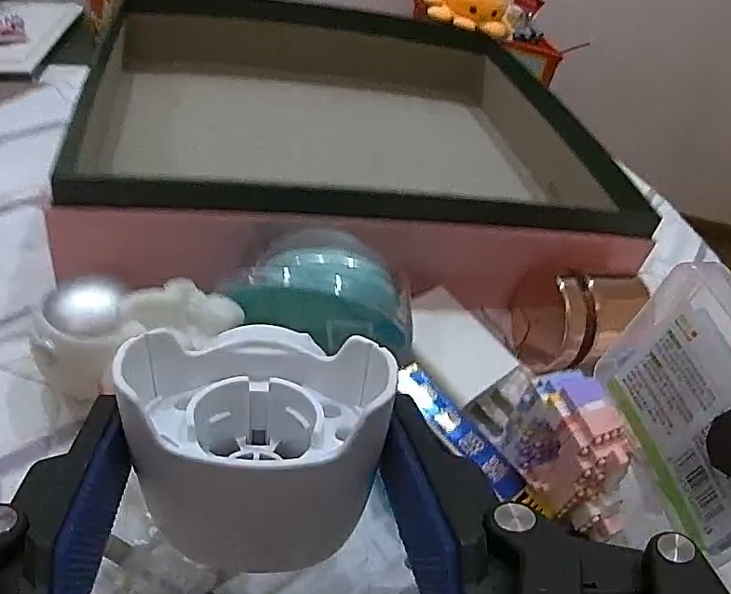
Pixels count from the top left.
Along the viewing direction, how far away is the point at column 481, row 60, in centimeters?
41.5 cm.
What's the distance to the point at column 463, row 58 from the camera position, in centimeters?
41.4 cm.
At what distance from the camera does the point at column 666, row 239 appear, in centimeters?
37.5 cm.
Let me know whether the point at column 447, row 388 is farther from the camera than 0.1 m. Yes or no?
Yes.
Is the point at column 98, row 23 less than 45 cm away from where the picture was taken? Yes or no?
No.
